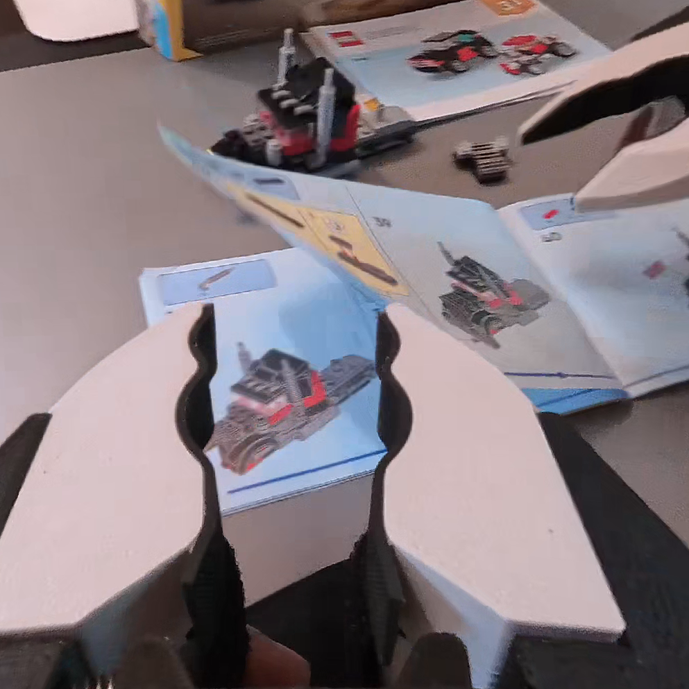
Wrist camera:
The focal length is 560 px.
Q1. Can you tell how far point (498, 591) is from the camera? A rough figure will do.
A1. roughly 7 cm

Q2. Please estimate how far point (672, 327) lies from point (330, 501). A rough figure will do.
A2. roughly 19 cm

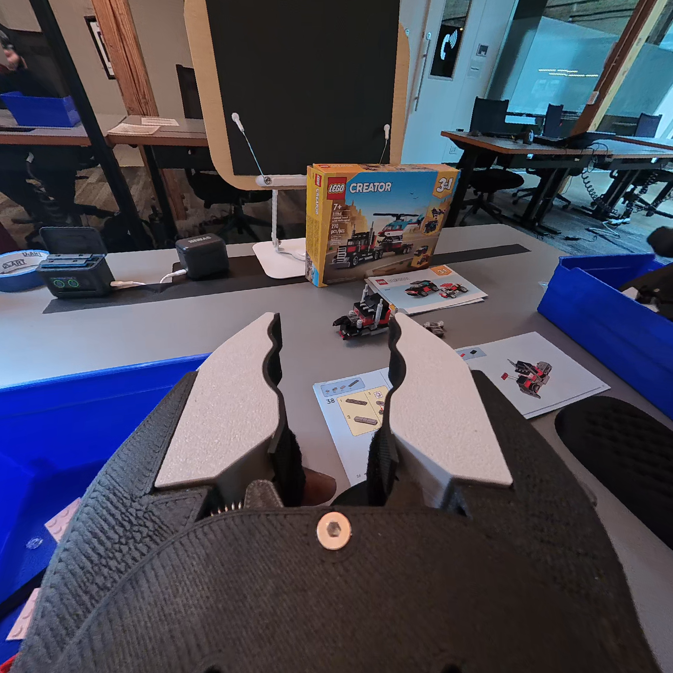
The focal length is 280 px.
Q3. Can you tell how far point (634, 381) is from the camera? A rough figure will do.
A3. roughly 39 cm

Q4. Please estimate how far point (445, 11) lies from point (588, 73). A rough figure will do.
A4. roughly 231 cm

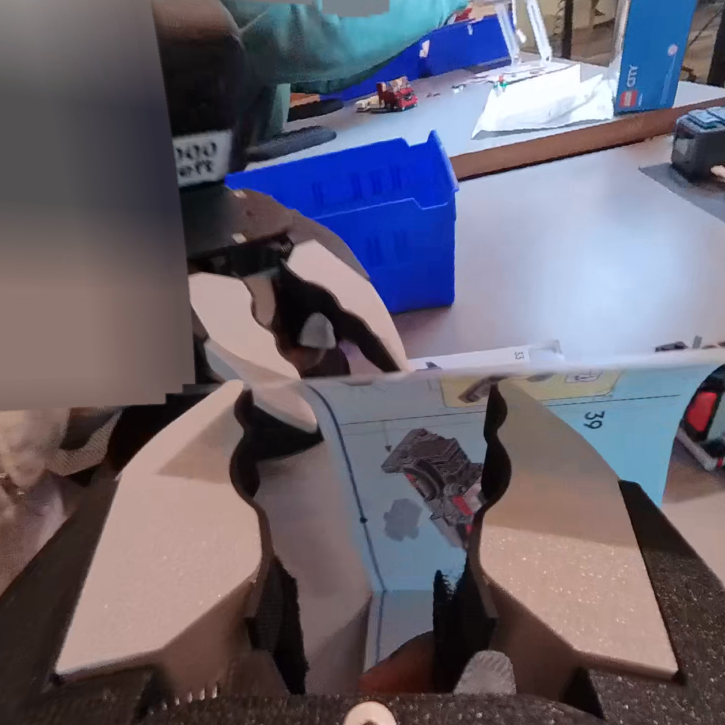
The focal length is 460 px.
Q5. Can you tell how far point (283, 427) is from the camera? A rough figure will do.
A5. roughly 31 cm

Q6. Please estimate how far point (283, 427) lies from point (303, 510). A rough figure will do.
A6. roughly 6 cm

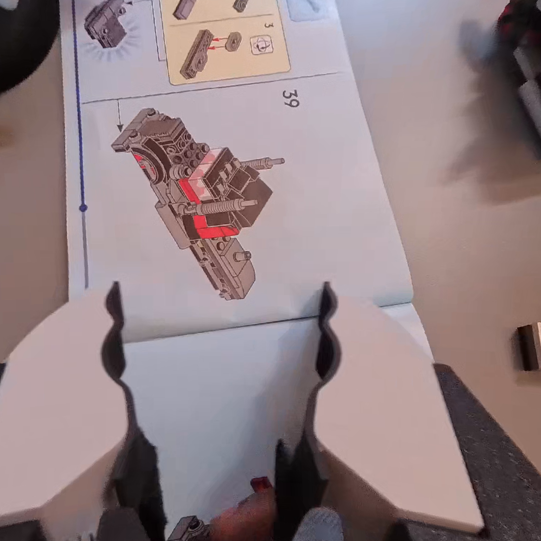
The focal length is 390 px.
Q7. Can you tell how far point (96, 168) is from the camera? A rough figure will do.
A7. roughly 16 cm

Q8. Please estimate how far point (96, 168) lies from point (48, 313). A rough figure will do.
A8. roughly 6 cm

